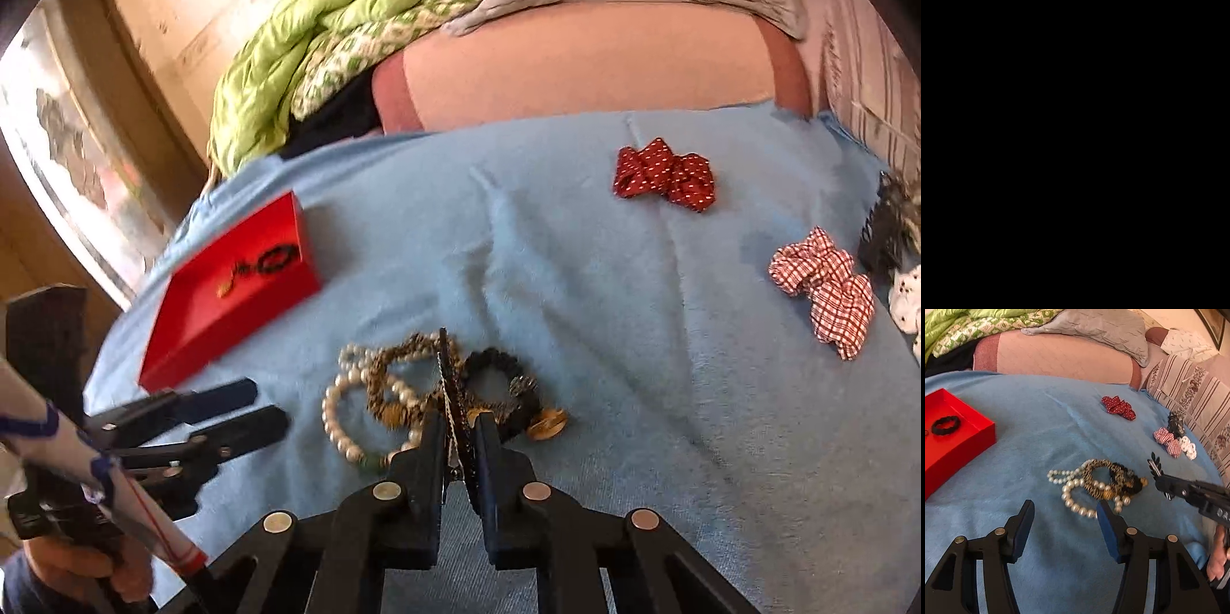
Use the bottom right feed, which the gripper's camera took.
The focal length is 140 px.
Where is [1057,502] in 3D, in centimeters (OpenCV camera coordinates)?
(-2.2, 4.6, 15.7)

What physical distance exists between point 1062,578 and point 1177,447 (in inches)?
14.84

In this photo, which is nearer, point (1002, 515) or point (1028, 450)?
point (1002, 515)

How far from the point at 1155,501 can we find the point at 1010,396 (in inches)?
14.17

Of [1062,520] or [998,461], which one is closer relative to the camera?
[1062,520]

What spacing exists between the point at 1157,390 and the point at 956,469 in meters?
0.85

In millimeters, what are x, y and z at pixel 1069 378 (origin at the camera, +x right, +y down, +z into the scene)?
(-24, -314, 483)

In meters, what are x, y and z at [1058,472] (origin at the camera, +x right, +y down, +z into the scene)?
(-0.024, 0.014, 0.184)

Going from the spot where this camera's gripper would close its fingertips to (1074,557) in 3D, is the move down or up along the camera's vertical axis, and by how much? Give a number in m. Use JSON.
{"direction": "down", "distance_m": 0.055}

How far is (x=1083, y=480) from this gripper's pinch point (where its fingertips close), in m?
0.06

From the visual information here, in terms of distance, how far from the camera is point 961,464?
0.14 metres

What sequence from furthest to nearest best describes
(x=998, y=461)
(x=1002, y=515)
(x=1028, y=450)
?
(x=1028, y=450)
(x=998, y=461)
(x=1002, y=515)

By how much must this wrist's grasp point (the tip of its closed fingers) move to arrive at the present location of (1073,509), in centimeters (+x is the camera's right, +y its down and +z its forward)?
(0.7, 1.4, 2.3)

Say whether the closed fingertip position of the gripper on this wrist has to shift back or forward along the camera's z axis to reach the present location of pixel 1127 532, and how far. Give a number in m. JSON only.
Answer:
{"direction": "back", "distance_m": 0.057}

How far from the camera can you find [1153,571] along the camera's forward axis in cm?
11.4

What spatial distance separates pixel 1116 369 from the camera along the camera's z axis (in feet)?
1.87

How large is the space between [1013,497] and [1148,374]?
2.882 feet

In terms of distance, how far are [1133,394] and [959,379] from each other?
0.69 m

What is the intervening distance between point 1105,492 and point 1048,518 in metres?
0.08

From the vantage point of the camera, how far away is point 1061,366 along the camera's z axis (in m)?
0.48

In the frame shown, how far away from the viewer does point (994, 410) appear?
0.23 m

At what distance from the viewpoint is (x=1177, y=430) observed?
0.41 metres

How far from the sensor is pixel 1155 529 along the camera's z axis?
0.546 feet

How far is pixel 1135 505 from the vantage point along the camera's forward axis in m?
0.19

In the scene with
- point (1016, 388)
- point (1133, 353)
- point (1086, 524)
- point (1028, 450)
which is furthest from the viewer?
point (1133, 353)

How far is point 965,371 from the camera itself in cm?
29.8

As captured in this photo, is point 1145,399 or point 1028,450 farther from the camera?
point 1145,399
